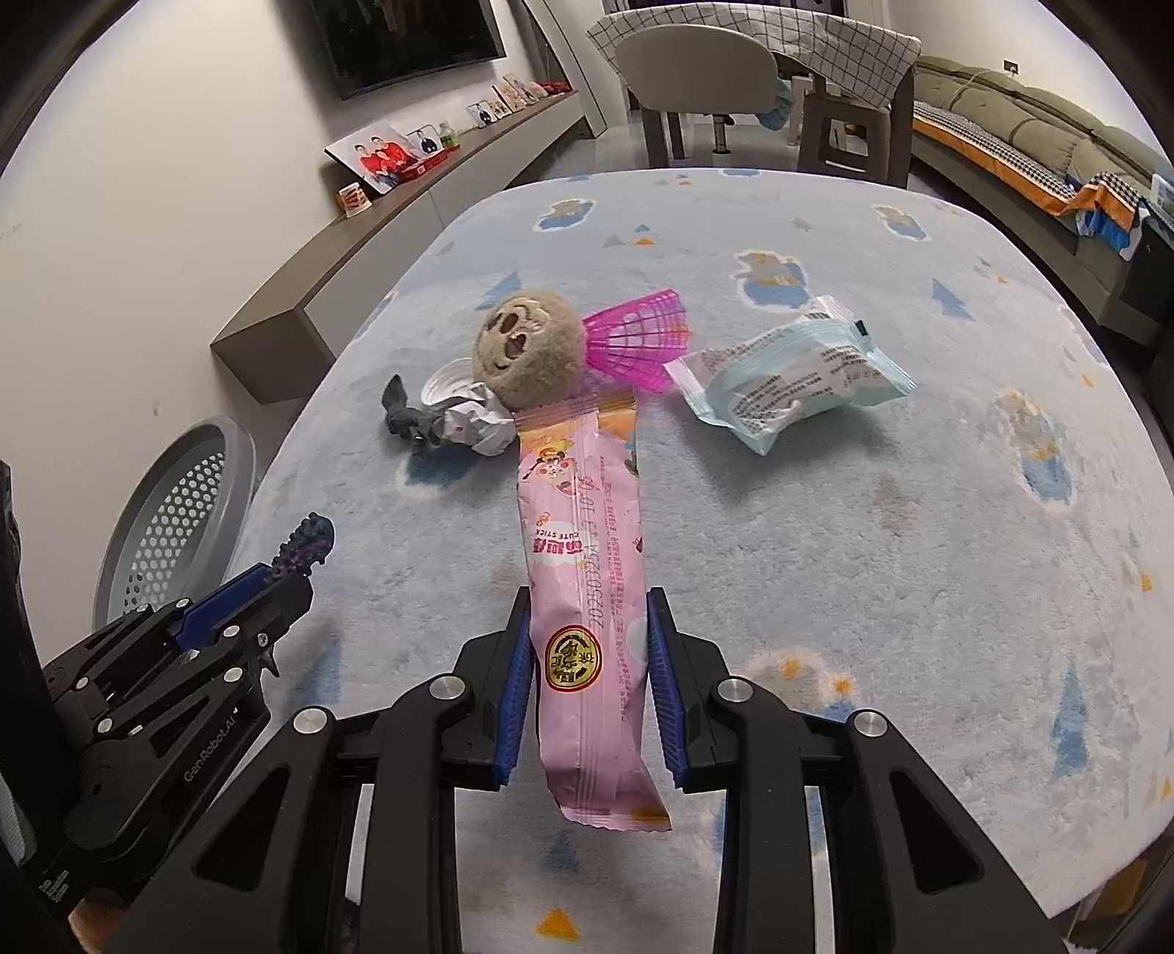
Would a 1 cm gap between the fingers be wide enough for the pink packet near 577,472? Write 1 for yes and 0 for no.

0

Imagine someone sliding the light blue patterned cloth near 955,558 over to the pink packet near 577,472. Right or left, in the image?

Left

